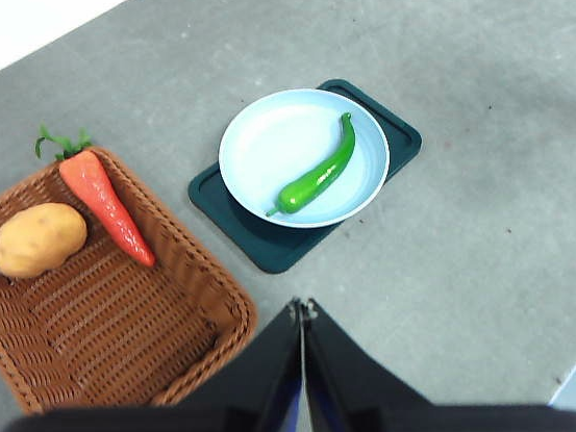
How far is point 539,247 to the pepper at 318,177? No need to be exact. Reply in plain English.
Point 539,247 and the pepper at 318,177 sit about 26 cm from each other.

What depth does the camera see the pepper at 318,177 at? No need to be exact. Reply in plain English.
Seen from the camera, the pepper at 318,177 lies at a depth of 54 cm.

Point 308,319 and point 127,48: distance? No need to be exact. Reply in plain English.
From point 308,319 to point 127,48 it is 68 cm.

